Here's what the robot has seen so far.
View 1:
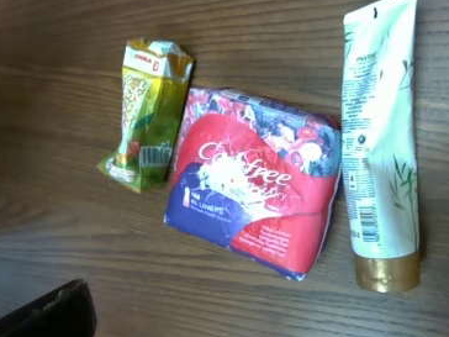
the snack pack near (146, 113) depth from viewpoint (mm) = 361
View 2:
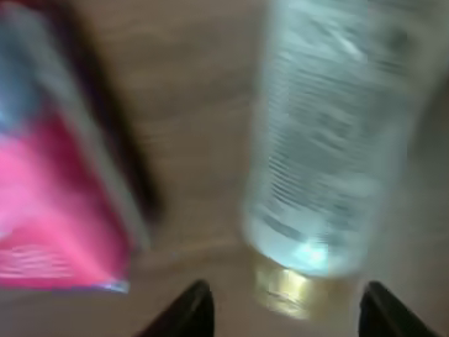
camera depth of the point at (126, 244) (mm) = 182
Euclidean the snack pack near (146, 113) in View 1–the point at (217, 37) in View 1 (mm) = 96
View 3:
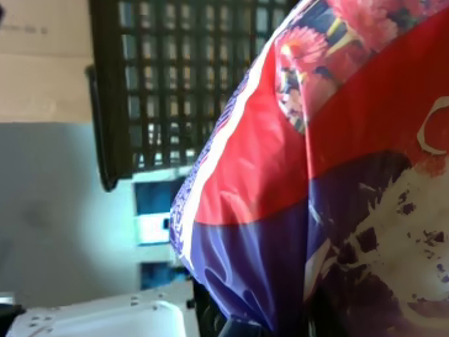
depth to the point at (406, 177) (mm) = 84
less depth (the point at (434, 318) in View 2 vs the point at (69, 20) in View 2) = point at (69, 20) in View 2
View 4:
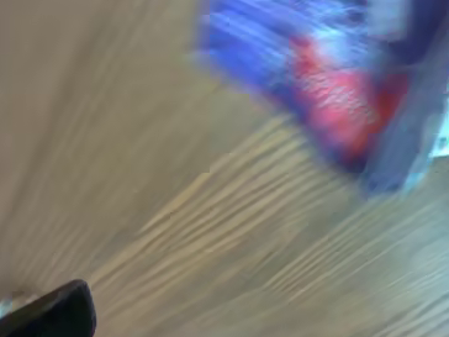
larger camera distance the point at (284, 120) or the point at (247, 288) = point at (247, 288)
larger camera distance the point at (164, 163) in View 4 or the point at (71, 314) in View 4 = point at (164, 163) in View 4
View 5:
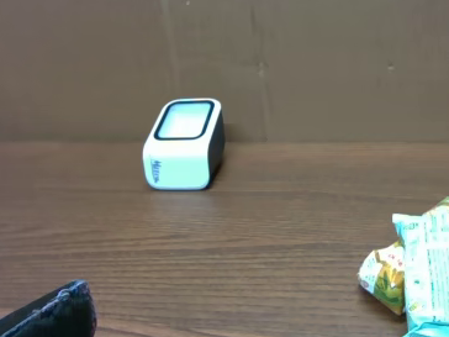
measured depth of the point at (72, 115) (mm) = 783
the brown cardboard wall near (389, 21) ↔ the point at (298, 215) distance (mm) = 308
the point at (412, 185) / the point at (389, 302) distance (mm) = 222
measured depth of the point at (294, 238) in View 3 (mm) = 73
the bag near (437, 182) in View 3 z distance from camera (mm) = 85
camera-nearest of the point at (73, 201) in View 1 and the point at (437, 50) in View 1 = point at (437, 50) in View 1
